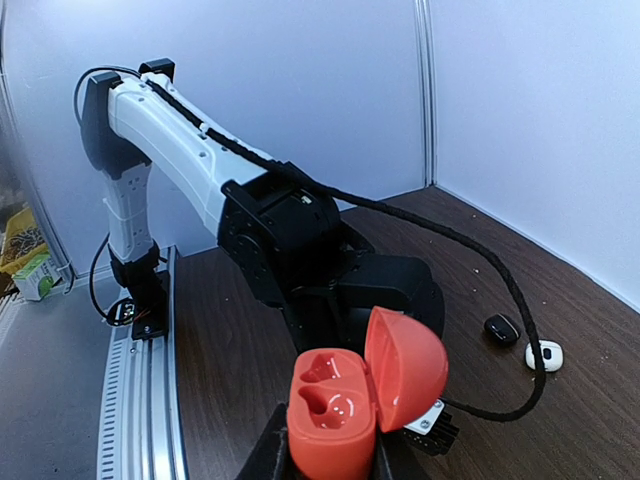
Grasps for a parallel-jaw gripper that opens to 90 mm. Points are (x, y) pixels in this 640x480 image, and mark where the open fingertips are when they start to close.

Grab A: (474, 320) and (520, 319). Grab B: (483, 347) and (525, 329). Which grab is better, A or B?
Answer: B

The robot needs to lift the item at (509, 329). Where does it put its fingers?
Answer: [[476, 334], [524, 332]]

